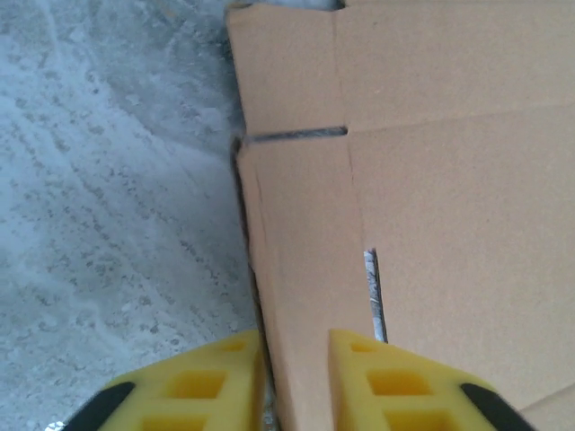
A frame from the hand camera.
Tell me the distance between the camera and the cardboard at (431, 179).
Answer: 17.6 centimeters.
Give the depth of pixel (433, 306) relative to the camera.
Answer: 17.8 centimeters.
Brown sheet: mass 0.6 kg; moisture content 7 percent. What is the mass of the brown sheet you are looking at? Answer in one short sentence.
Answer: The brown sheet has a mass of 0.6 kg.
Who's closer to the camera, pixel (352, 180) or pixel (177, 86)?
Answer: Pixel (177, 86).
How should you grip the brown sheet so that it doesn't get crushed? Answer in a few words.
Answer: Pinch its edge gently
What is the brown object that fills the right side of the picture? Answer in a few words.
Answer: A flat sheet of cardboard
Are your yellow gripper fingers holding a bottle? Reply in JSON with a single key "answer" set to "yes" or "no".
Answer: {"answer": "no"}
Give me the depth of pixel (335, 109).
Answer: 14.9 centimeters.
